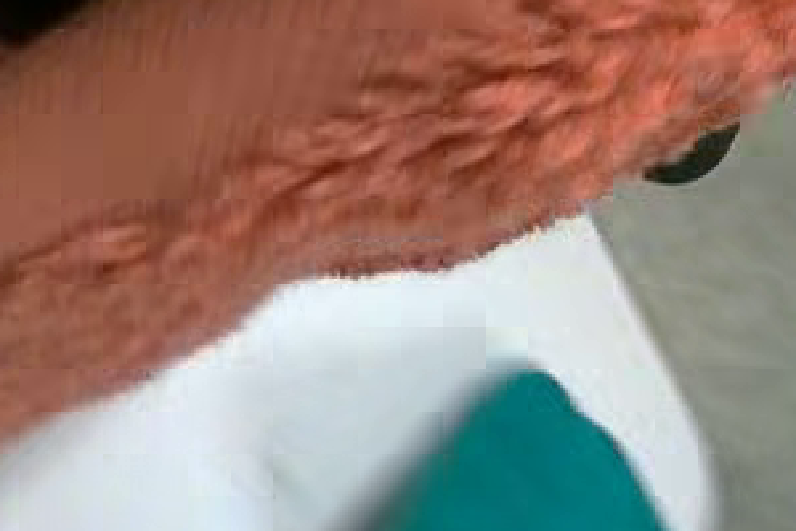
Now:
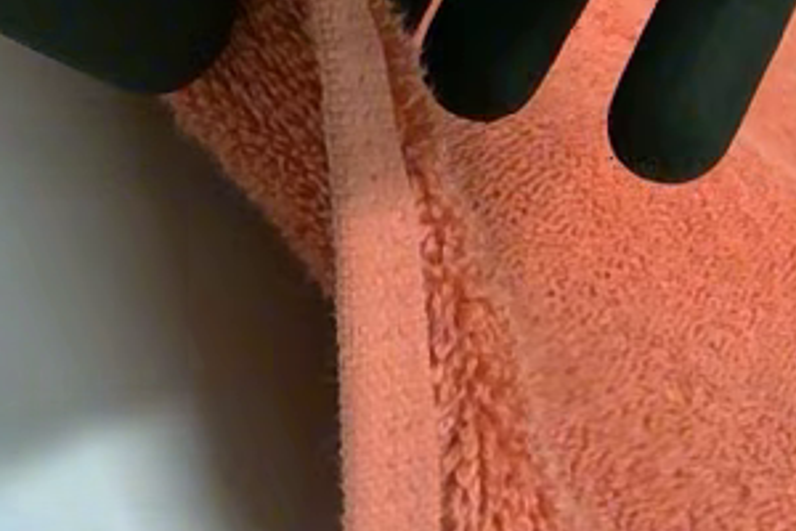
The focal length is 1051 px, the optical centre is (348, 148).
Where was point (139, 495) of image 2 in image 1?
out of view
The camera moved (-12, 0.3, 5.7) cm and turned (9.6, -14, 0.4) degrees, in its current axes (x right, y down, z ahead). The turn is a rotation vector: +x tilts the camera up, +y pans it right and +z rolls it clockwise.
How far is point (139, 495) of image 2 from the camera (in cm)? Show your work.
In image 1: out of view, so can't triangulate
Depth by eye ≈ 12.5 cm
